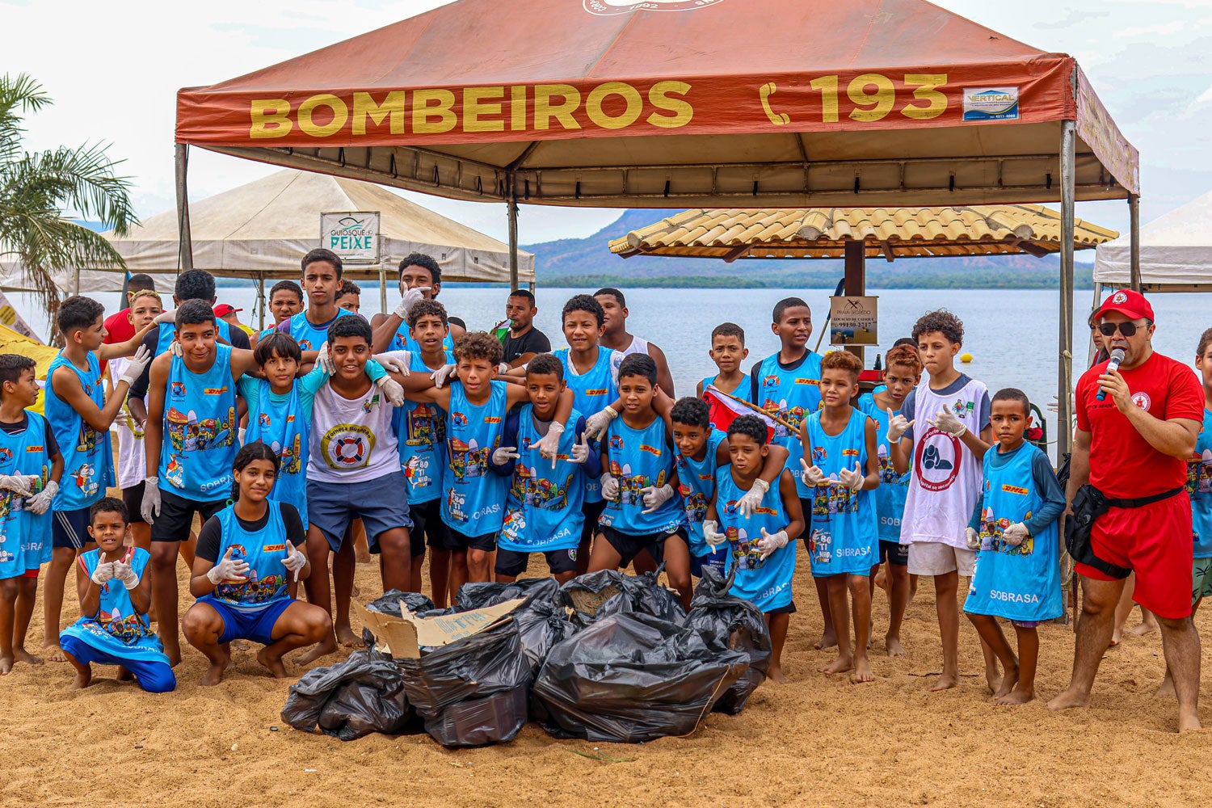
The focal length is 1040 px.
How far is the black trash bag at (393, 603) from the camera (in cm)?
491.0
